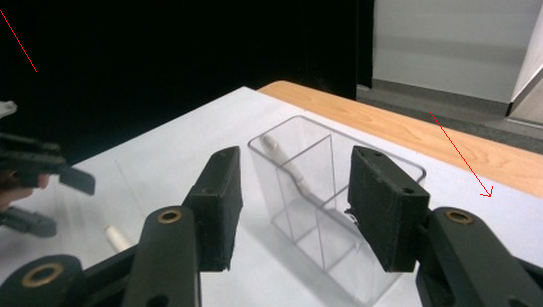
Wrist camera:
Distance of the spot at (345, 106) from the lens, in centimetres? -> The picture puts the spot at (345, 106) at a depth of 50.3 centimeters.
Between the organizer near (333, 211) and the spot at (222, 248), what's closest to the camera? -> Between the spot at (222, 248) and the organizer near (333, 211), the nearer to the camera turns out to be the spot at (222, 248).
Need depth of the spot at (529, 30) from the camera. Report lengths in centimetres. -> Seen from the camera, the spot at (529, 30) lies at a depth of 113.8 centimeters.
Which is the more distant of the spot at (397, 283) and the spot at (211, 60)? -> In this photo, of the spot at (397, 283) and the spot at (211, 60), the more distant one is the spot at (211, 60).
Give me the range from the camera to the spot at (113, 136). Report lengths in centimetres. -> Seen from the camera, the spot at (113, 136) lies at a depth of 110.9 centimeters.
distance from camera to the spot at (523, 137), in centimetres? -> The depth of the spot at (523, 137) is 120.4 centimeters.
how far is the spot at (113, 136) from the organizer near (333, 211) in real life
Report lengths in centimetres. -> Measured in 3D, the distance from the organizer near (333, 211) to the spot at (113, 136) is 115.0 centimeters.
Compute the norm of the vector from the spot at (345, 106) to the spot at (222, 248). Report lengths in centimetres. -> The spot at (345, 106) and the spot at (222, 248) are 46.4 centimeters apart.
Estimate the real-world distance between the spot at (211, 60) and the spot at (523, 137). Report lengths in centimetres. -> The Euclidean distance from the spot at (211, 60) to the spot at (523, 137) measures 141.0 centimeters.
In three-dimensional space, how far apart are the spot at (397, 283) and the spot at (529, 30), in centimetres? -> The spot at (397, 283) and the spot at (529, 30) sit about 146.0 centimeters from each other.
